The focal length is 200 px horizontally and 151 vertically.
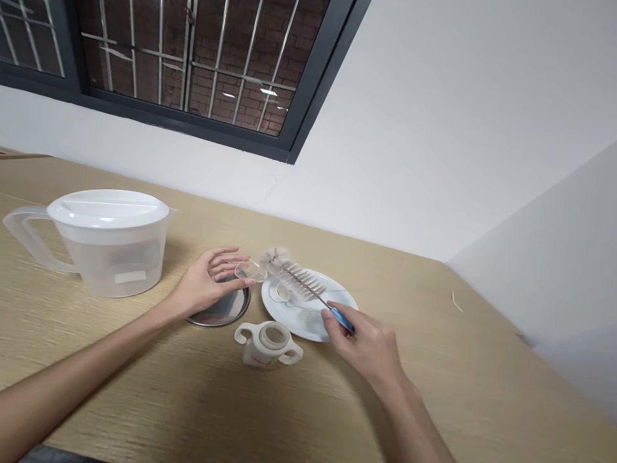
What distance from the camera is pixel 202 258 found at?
0.879ft

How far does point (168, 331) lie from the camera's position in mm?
282

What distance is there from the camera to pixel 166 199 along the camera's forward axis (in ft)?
2.24

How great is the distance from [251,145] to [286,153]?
0.14 m

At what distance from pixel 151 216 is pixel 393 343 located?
393 millimetres

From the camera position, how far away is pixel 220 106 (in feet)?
4.54

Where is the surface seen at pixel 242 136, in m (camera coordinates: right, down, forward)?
(-0.236, -0.450, 0.677)

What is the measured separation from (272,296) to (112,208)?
1.103ft

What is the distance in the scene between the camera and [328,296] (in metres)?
0.45

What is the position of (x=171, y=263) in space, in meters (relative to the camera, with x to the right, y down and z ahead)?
(-0.320, 0.099, 0.414)

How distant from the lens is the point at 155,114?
602 millimetres

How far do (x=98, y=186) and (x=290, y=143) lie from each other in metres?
0.82

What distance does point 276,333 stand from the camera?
26.7cm

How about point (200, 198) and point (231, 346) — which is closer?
point (231, 346)

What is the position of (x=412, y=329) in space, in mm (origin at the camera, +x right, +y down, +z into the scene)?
(247, 316, 549)

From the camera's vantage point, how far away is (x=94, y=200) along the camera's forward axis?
0.22 metres

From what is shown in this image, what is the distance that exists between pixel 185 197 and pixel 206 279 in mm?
685

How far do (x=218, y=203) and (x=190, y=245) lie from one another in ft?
1.15

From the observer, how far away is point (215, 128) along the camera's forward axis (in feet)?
2.13
